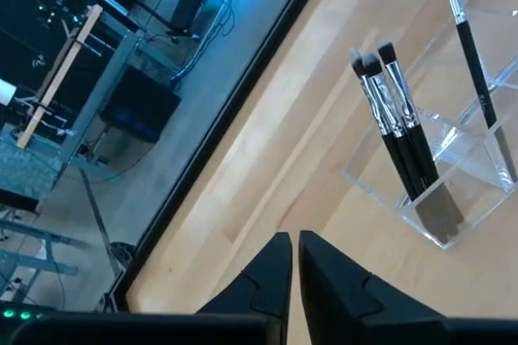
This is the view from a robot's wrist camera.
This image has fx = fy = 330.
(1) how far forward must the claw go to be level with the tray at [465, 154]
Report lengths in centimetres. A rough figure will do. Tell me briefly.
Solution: 14 centimeters ahead.
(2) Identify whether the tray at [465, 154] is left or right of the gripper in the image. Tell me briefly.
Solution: Easy: right.
